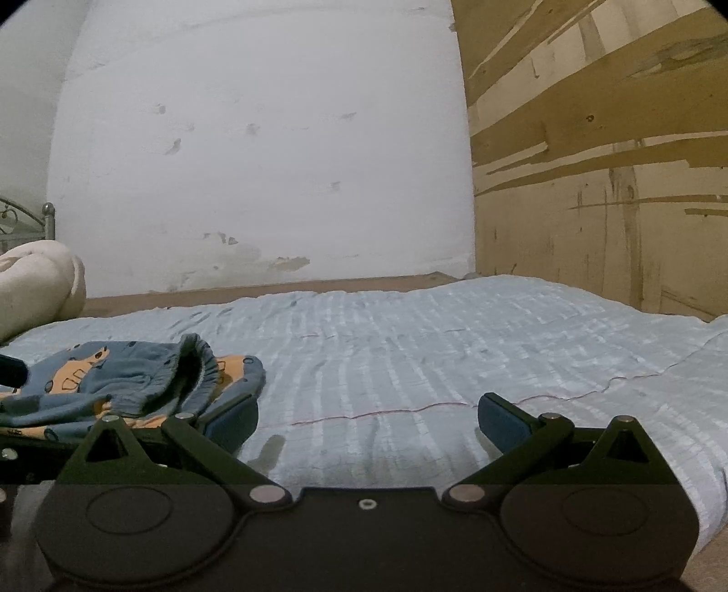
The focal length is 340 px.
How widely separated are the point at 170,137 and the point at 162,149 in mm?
70

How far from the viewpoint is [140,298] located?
1.24m

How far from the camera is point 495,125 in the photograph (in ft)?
3.63

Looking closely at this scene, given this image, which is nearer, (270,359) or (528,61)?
(270,359)

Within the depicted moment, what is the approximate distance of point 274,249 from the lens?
143.8 cm

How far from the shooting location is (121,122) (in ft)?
3.99

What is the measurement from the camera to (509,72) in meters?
0.91

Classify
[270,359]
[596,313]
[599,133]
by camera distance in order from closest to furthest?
[270,359]
[596,313]
[599,133]

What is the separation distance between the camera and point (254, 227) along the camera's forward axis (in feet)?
4.63

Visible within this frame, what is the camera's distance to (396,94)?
133.4cm

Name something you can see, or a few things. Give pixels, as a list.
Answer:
- thin red thread (401, 410)

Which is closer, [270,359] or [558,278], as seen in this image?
[270,359]

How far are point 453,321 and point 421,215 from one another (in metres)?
1.13

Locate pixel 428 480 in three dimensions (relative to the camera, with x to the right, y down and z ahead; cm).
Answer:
(2.3, 6.6, 12.0)

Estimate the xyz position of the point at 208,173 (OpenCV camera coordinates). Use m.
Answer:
(-0.740, -0.640, 1.339)

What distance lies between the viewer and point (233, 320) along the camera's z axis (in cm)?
48.2

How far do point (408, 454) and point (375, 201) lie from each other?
4.586ft

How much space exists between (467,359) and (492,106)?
1.23 m
